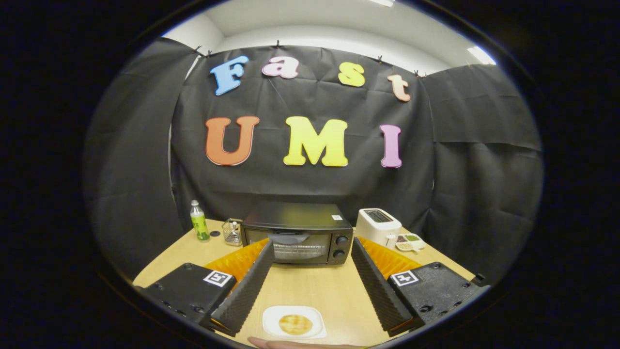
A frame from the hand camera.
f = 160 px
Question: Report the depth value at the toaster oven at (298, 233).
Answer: 41.1 centimetres

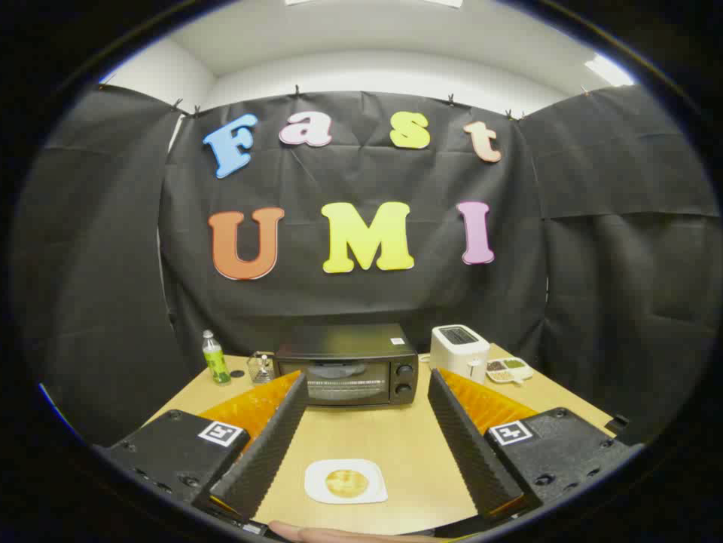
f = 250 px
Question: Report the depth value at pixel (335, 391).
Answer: 50.6 centimetres

